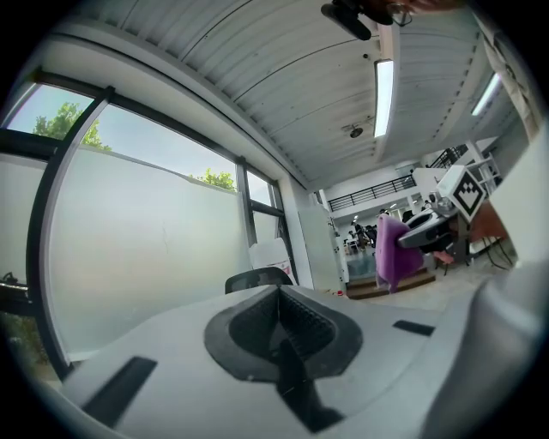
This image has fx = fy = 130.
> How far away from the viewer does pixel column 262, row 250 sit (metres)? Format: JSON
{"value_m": 0.87}
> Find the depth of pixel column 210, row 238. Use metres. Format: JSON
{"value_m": 1.09}
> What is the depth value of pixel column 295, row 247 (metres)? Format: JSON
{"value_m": 2.13}
